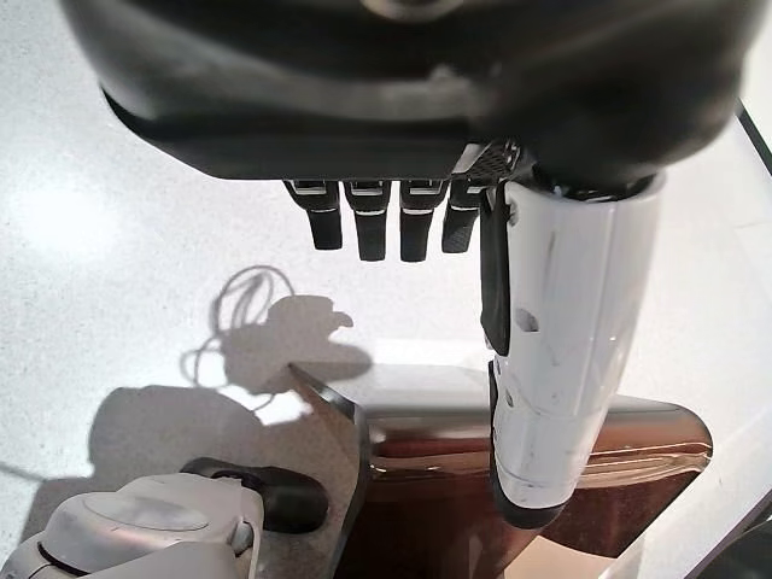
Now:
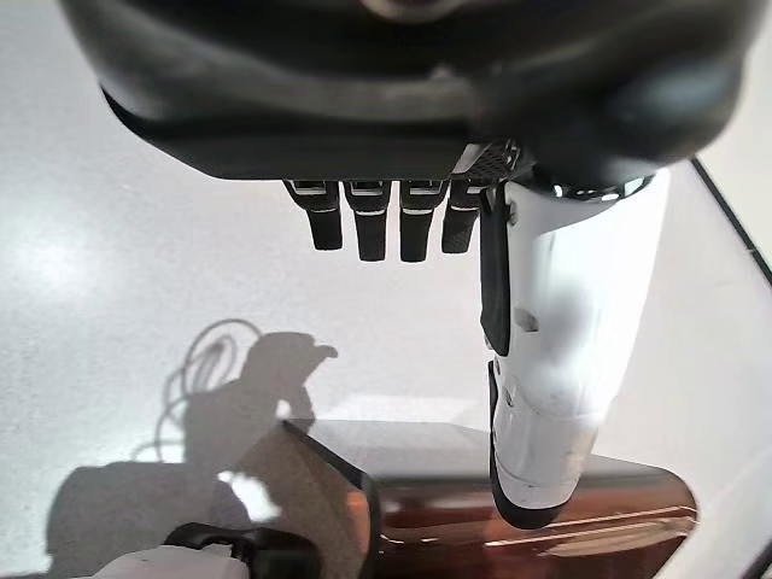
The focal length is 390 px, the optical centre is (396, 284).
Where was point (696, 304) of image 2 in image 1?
[722, 243]
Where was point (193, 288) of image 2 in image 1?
[190, 231]
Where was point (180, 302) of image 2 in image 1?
[177, 245]
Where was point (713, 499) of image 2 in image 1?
[727, 437]
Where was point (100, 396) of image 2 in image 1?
[104, 339]
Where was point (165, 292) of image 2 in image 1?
[162, 235]
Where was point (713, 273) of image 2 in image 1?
[742, 210]
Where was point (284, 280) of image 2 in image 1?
[283, 222]
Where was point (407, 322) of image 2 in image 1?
[413, 264]
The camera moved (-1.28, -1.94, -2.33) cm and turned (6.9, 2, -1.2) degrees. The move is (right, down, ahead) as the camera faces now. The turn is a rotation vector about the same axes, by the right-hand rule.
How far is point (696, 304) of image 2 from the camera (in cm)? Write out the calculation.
In image 1: (722, 243)
Lens distortion: small
Corrected for the turn = (722, 243) rotated by (-6.9, -2, 1.2) degrees = (698, 297)
Disparity in y = 297 - 304 = -7 px, too small to triangulate
Estimated depth: about 102.0 cm
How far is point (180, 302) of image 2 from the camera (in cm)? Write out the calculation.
In image 1: (177, 245)
Lens distortion: small
Corrected for the turn = (177, 245) rotated by (-6.9, -2, 1.2) degrees = (160, 287)
Disparity in x = 160 - 180 = -20 px
Pixels from centre = 160 - 396 = -236 px
Depth = (focal length * move right - pixels from centre * move ahead) / disparity = (390 * (-1.28) - (-236) * (-2.33)) / (-20) = (-499.2 - 549.88) / (-20) = -1049.08 / (-20) = 52.5 cm
